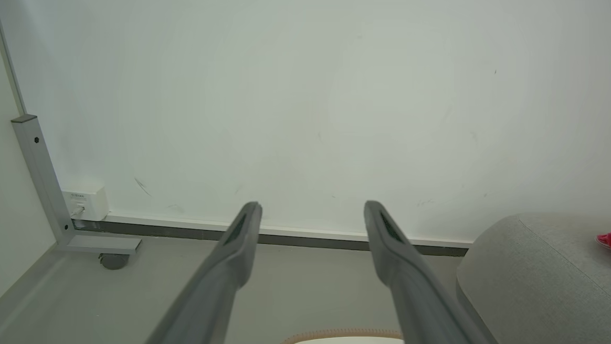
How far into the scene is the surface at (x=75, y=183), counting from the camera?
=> 26.5 inches
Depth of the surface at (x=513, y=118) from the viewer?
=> 26.9 inches
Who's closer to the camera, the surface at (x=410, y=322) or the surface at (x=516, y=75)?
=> the surface at (x=410, y=322)
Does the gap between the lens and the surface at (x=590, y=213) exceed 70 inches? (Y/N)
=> N
